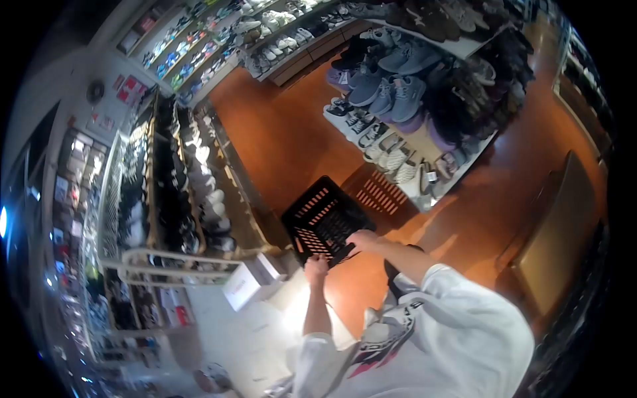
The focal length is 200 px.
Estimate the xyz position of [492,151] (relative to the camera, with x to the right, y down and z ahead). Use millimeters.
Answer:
(1308, -334, 1010)

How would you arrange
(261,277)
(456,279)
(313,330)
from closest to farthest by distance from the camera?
1. (456,279)
2. (313,330)
3. (261,277)

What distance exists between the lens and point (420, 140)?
0.772m

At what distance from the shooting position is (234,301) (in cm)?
118.4

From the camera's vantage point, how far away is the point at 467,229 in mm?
1056

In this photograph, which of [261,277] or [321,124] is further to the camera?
[321,124]

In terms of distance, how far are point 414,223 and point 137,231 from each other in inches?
62.70

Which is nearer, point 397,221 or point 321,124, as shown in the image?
point 397,221

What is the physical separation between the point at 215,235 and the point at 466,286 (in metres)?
1.264

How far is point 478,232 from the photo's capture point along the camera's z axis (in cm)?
102.0

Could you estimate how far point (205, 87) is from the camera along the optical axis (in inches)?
97.60

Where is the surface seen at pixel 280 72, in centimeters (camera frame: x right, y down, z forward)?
(-33.0, -130.4, 181.2)

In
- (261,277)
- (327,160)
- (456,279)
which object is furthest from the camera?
(327,160)

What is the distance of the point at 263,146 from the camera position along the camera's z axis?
5.899 feet

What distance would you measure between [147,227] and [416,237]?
153.2cm

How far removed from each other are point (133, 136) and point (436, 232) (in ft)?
7.463

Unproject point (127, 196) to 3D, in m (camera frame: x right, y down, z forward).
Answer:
(-1.019, -0.008, 0.780)

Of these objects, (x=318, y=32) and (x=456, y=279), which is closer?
(x=456, y=279)

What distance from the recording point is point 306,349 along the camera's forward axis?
382 millimetres

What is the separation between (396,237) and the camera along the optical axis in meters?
1.274

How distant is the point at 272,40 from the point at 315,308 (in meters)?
2.205

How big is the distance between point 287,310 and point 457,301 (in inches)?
57.73

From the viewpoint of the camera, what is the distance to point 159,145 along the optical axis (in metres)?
1.313
